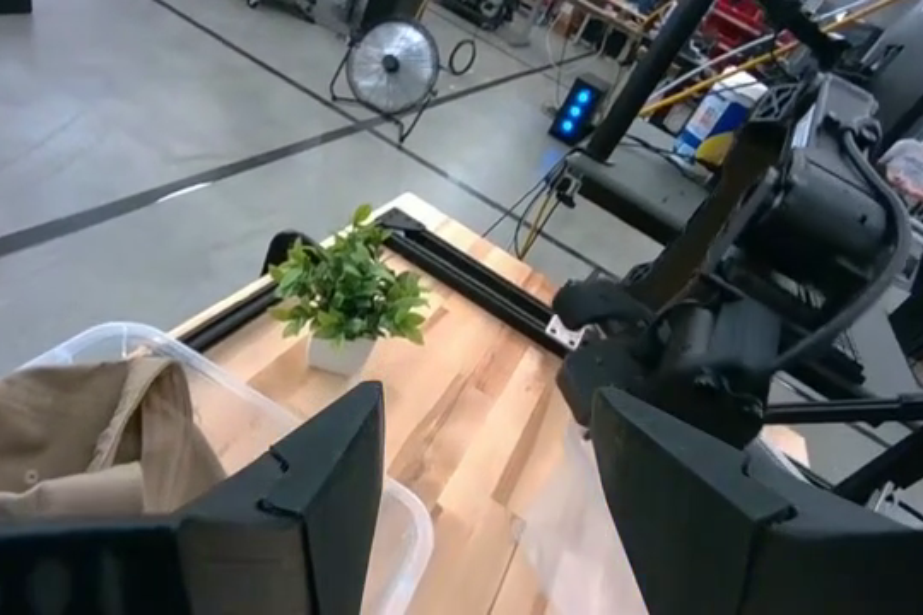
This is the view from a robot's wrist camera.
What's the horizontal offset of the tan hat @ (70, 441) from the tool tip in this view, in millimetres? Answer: left 223 millimetres
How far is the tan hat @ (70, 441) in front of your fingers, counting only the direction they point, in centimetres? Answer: about 17.0 centimetres
